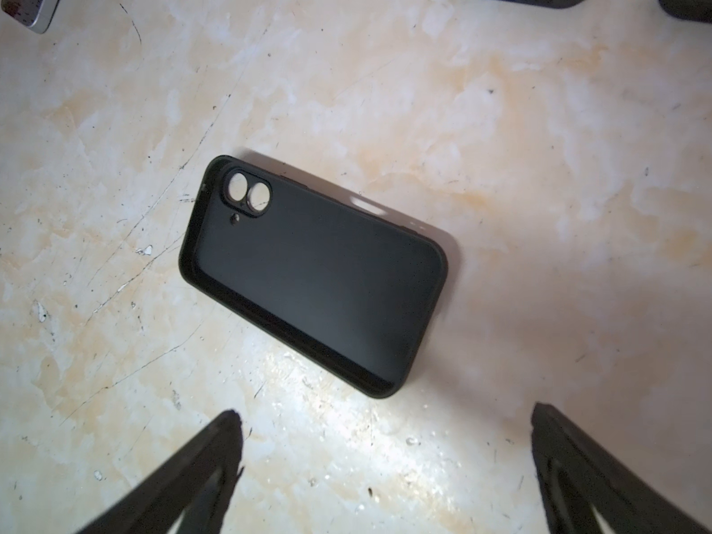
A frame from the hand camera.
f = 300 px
Must the end effector translate rightward to align with the empty black phone case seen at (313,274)? True or false?
=> false
distance camera the empty black phone case
Give it in centimetres.
=> 15.9 centimetres
In the wrist camera's image, what's the vertical gap between the empty black phone case and the gripper's pointing direction (centimetres)?
=> up by 1.0 centimetres
